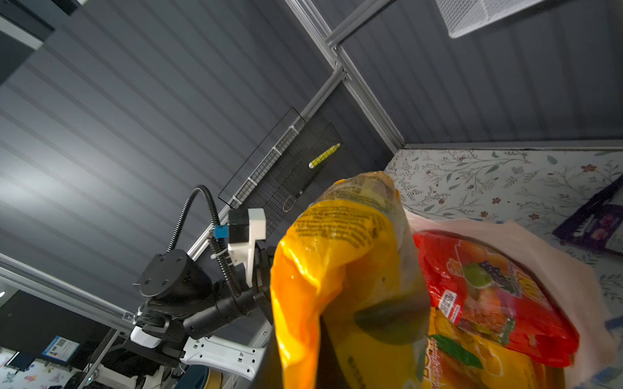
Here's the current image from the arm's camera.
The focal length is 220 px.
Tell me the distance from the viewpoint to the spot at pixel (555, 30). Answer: around 37.5cm
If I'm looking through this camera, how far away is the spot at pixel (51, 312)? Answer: around 61.5cm
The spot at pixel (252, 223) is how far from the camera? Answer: around 26.3cm
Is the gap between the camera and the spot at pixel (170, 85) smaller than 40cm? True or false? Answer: false
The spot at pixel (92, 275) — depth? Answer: around 60.7cm
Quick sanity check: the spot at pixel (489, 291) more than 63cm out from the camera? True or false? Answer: false
